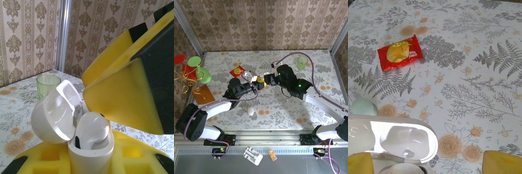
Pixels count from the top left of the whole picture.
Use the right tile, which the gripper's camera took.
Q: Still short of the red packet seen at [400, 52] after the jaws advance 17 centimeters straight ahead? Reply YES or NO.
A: YES
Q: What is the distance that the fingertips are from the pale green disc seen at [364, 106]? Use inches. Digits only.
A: 13.2
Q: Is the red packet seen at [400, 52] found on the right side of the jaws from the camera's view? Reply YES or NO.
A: NO
